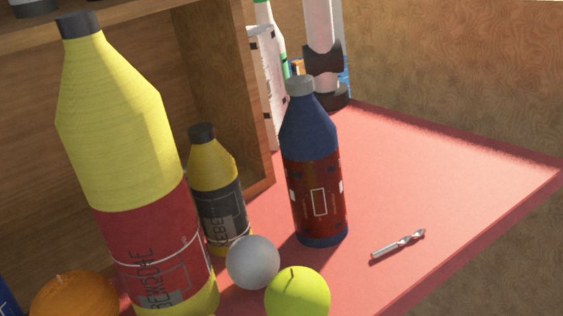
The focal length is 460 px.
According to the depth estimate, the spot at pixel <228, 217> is 53.8 cm from the camera.
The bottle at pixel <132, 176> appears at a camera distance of 38.1 cm.
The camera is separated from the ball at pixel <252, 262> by 47.2 cm.
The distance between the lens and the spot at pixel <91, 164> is 37.2 cm.
